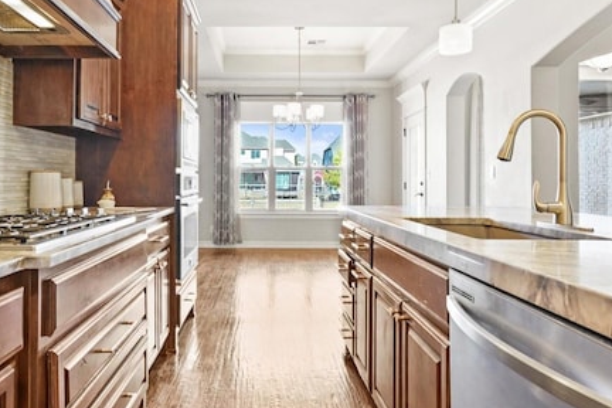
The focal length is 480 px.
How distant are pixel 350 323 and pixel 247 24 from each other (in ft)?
11.6

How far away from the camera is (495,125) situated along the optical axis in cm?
471

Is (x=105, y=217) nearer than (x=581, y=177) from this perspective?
Yes

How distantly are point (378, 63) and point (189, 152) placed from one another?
4.28 meters

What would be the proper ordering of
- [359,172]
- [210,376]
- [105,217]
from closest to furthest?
[105,217] → [210,376] → [359,172]

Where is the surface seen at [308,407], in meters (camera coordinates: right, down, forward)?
(0.00, 0.99, 2.42)

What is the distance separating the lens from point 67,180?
279 cm

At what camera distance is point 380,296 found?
2081 mm

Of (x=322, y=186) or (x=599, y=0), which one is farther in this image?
(x=322, y=186)

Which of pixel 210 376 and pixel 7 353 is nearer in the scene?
pixel 7 353

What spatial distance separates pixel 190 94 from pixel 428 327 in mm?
2700

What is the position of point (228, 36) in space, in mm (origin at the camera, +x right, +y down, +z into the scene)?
(-1083, -2340, 6571)

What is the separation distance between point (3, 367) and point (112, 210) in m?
1.74

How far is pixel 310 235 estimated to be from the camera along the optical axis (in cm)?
812

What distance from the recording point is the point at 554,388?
84 cm

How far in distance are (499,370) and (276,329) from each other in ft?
9.10

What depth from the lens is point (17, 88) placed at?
229 centimetres

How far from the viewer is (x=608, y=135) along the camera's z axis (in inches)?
240

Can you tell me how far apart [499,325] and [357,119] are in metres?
7.03

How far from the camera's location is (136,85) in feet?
9.95

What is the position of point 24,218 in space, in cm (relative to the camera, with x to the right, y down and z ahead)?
(-120, 6, 196)

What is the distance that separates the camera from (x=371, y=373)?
2277mm

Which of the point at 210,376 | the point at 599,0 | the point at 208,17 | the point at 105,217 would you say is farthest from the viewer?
the point at 208,17
